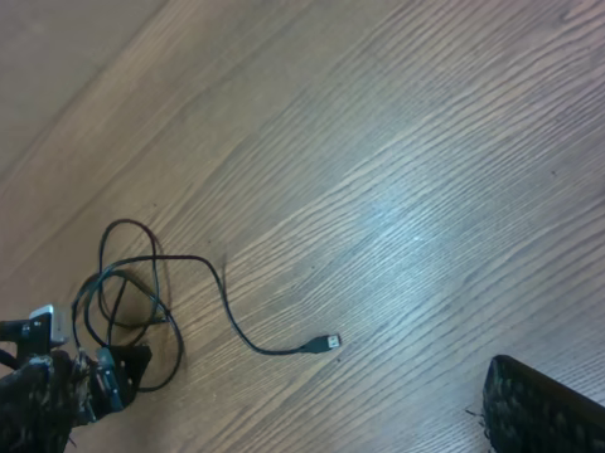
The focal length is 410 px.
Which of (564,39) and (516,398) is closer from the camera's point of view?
(516,398)

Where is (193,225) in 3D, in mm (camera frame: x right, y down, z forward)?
(-146, -1, 543)

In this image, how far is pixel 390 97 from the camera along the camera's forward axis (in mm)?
461

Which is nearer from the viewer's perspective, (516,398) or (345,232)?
(516,398)

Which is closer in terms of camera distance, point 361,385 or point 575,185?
point 575,185

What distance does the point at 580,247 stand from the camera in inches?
15.39

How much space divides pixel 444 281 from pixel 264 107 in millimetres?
299

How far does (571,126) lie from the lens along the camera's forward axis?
39.9 centimetres

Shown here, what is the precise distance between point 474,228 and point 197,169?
349 mm

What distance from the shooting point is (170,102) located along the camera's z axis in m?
0.57

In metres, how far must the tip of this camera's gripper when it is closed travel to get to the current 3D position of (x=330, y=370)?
0.40

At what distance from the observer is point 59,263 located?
0.63m

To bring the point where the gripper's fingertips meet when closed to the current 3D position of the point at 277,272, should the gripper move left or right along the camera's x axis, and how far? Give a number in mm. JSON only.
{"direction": "left", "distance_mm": 26}

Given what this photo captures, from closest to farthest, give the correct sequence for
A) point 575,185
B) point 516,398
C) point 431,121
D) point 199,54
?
1. point 516,398
2. point 575,185
3. point 431,121
4. point 199,54

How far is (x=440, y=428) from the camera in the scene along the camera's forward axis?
1.389 ft

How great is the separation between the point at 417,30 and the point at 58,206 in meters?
0.58

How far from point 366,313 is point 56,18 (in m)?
0.55

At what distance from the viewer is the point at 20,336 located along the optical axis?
1.385 ft

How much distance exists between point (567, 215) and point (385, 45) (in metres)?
0.26

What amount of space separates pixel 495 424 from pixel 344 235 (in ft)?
1.24

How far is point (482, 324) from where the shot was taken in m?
0.42

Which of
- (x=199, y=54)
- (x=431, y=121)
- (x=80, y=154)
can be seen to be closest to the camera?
(x=431, y=121)

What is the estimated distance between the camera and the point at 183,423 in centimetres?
53.1

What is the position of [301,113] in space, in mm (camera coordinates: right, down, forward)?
(-1, -137, 498)

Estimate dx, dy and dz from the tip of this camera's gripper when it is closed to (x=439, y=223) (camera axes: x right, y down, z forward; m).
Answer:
(0.147, -0.038, 0.341)

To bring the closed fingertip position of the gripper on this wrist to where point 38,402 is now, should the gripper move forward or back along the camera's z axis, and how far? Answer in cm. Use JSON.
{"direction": "back", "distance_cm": 1.9}

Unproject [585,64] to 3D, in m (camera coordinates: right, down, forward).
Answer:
(0.272, -0.156, 0.398)
